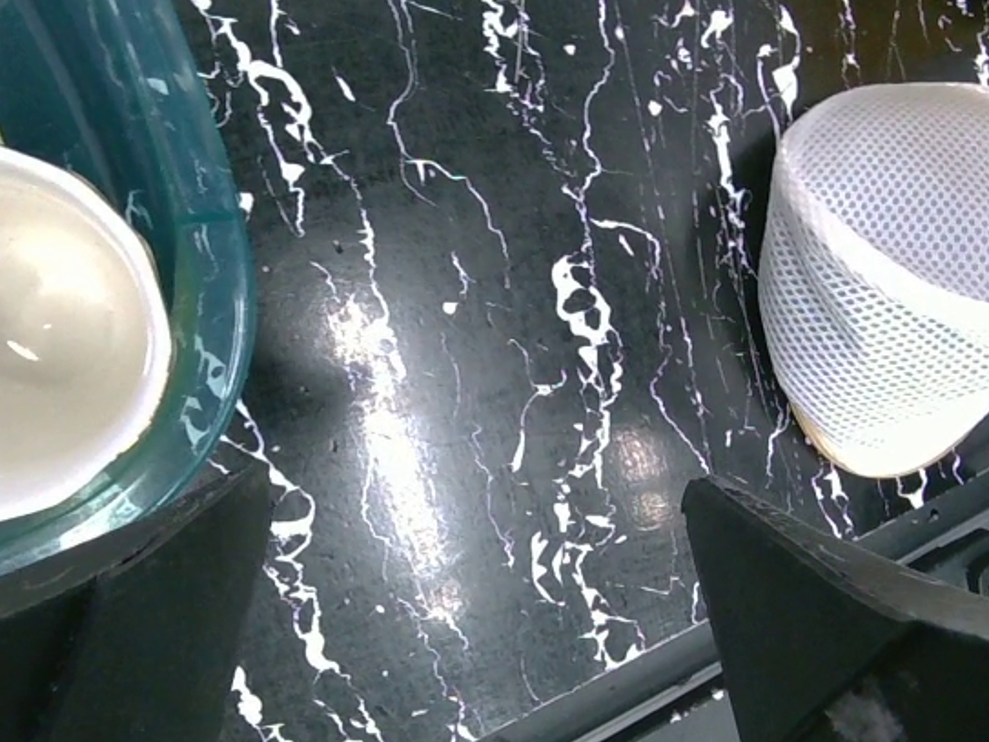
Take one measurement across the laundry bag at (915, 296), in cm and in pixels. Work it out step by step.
Real size ≈ 19.9 cm
Edges: (915, 84), (915, 469)
Size in pixels = 469 - 84 = 385 px
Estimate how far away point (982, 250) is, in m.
0.31
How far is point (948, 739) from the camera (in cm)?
6.6
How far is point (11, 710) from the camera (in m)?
0.07
